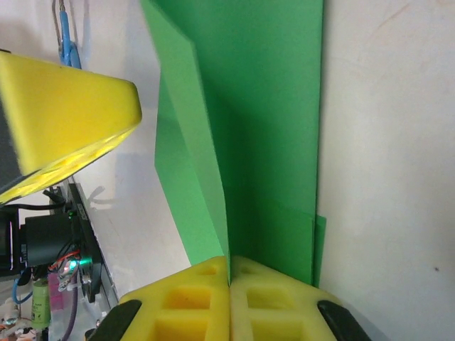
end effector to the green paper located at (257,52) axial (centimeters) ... 2.4
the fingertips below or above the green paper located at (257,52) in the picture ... below
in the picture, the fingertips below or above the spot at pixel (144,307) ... above
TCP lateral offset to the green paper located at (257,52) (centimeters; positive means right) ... 0.8
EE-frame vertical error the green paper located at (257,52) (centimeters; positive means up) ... 6.6
